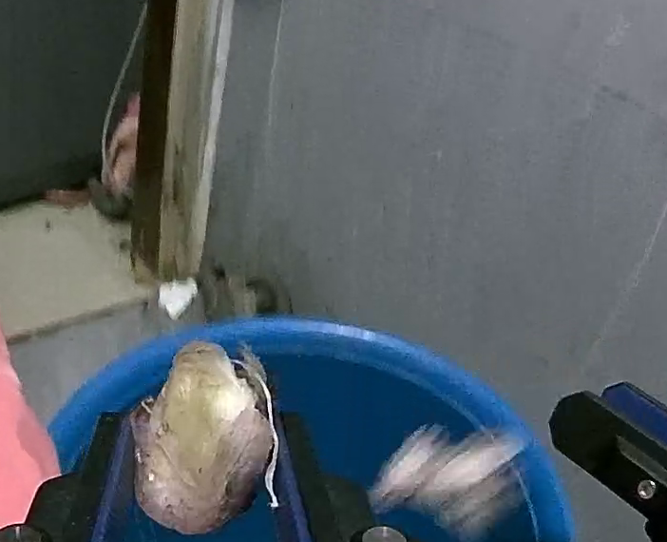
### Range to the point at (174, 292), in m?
Approximately 0.977 meters.

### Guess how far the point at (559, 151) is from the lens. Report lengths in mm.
585 millimeters from the camera.

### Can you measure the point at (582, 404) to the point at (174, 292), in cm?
About 89.6 centimeters.

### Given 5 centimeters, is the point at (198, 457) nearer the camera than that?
nope

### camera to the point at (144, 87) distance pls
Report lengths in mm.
That's 885 millimeters.

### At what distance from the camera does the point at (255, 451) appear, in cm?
Roughly 11.1 centimeters from the viewpoint.

